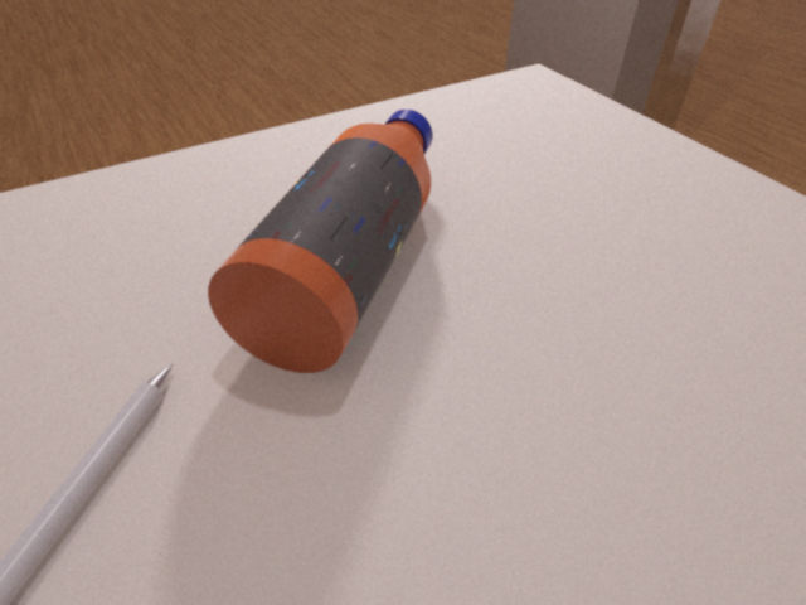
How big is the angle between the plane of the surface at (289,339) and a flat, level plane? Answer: About 90 degrees
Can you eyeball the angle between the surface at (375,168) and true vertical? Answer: About 64 degrees
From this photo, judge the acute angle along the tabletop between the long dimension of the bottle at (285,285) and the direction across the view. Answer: About 71 degrees
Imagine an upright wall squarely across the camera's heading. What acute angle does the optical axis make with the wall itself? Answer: About 47 degrees
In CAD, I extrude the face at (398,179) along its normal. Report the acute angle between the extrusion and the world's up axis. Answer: About 49 degrees
